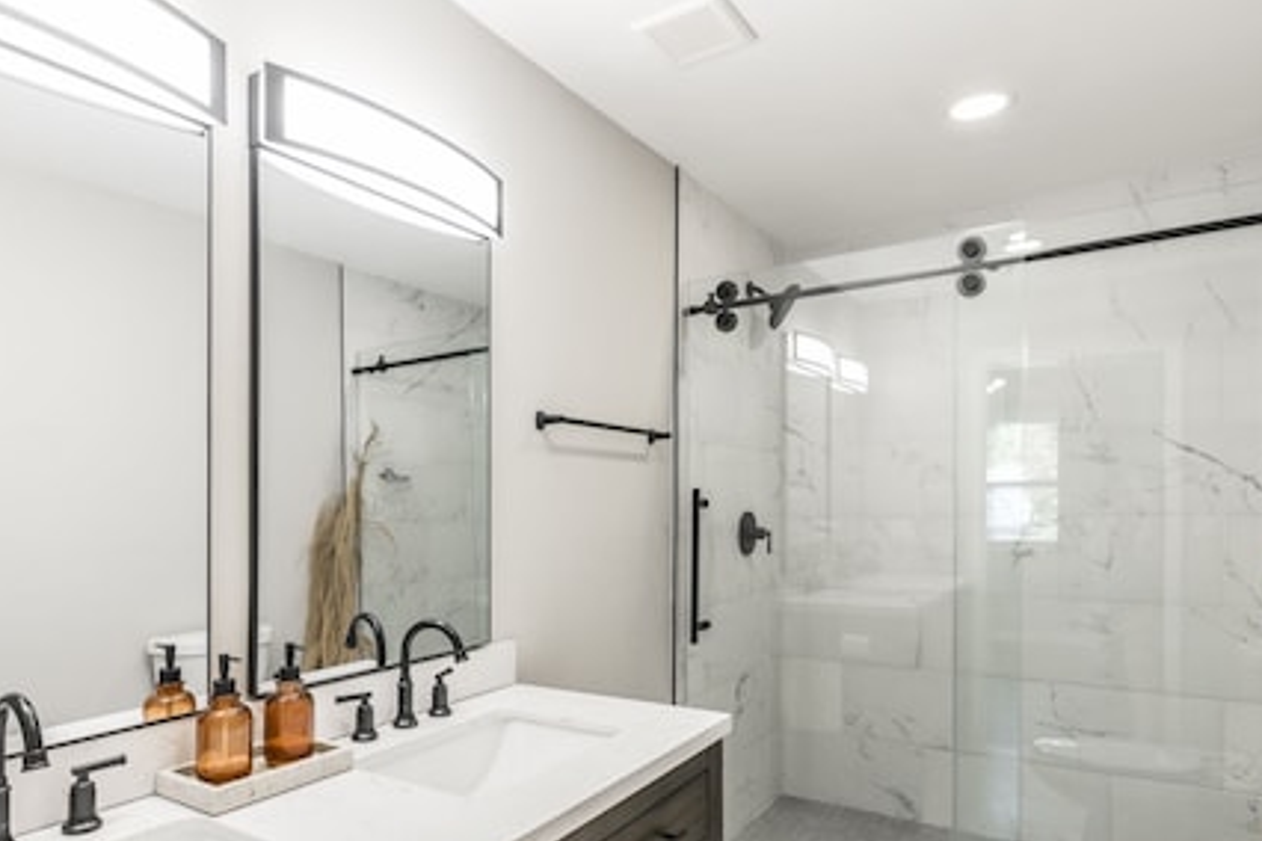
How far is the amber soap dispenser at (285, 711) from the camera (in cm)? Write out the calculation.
Opposite edges: (288, 642), (288, 763)
Physical size ≈ 19.1 cm
Size in pixels = 763 − 642 = 121 px
Focal length ≈ 850 px
Distance from the camera = focal length × physical size ÷ size in pixels = 850 × 19.1 ÷ 121 = 134.2 cm
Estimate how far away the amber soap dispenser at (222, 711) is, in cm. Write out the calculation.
Opposite edges: (228, 654), (218, 784)
Physical size ≈ 19.1 cm
Size in pixels = √((228 − 218)² + (784 − 654)²) = 130 px
Distance from the camera = focal length × physical size ÷ size in pixels = 850 × 19.1 ÷ 130 = 124.9 cm
